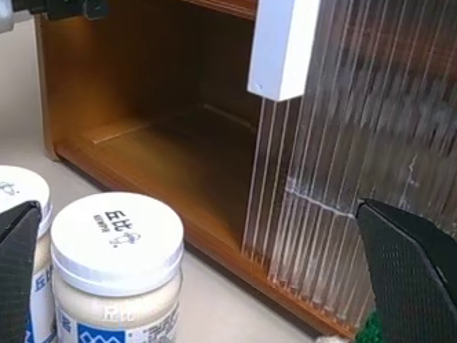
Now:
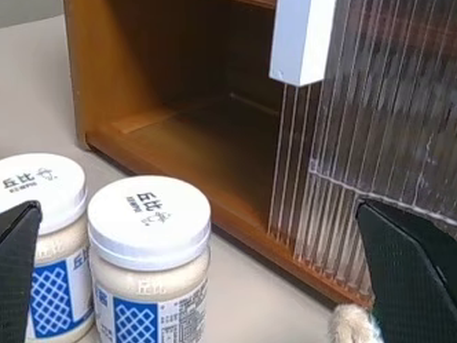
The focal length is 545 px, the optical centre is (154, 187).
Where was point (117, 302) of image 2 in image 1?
[82, 329]
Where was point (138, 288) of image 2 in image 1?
[104, 315]
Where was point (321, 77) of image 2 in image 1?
[301, 92]
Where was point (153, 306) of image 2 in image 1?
[120, 334]
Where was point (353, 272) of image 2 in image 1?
[330, 295]
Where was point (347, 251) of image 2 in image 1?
[324, 274]
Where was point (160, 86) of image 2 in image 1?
[132, 95]
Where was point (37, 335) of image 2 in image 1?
out of view
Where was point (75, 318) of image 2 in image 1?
out of view
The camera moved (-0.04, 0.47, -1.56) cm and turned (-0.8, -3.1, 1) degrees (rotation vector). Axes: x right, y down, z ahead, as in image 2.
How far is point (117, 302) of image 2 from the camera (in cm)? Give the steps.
Same point in image 1: (82, 329)
Lens distortion: small
Without the rotation = (82, 329) rotated by (0.8, 3.1, -1) degrees = (114, 321)
Shift in y = 321 − 302 = 19 px
Pixels from centre = 321 − 187 = 134 px
Depth = (focal length × move down − pixels from centre × move ahead) / shift = (545 × 0.47 − 134 × (-1.56)) / 19 = (256.15 − (-209.04)) / 19 = 465.19 / 19 = 24.5 cm
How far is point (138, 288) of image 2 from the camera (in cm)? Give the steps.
Same point in image 1: (104, 315)
Lens distortion: small
Without the rotation = (104, 315) rotated by (0.8, 3.1, -1) degrees = (136, 307)
Shift in y = 307 − 288 = 19 px
Pixels from centre = 307 − 187 = 120 px
Depth = (focal length × move down − pixels from centre × move ahead) / shift = (545 × 0.47 − 120 × (-1.56)) / 19 = (256.15 − (-187.2)) / 19 = 443.35 / 19 = 23.3 cm
